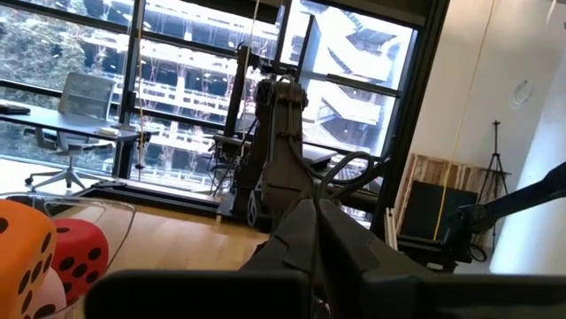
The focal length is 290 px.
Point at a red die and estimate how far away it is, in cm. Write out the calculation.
Pixel: (80, 265)
Edge pixels: (78, 296), (82, 219)
Apparent span = √((82 − 78)² + (296 − 219)²) = 77 px
Real span ≈ 9.4 cm
Depth = focal length × real span ÷ apparent span = 290 × 9.4 ÷ 77 = 35.4 cm
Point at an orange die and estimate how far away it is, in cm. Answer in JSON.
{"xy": [28, 233], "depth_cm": 22.4}
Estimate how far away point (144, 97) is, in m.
2.419
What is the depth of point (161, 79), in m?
2.401
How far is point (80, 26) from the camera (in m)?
2.322
